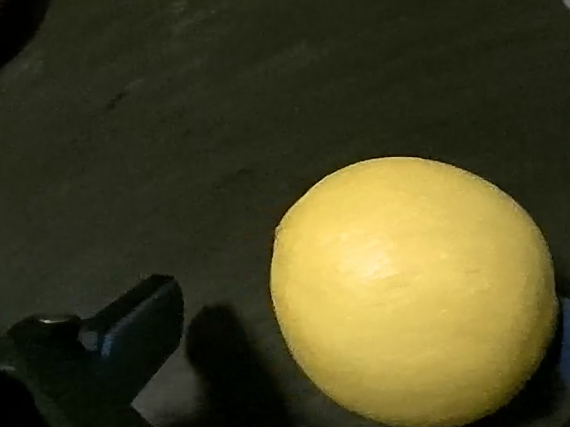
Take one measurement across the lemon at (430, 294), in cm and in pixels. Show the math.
Physical size ≈ 5.5 cm
Edges: (271, 294), (556, 294)
Apparent size = 556 − 271 = 285 px
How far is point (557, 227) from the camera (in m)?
0.176
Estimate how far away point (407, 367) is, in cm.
11.1
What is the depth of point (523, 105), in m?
0.207
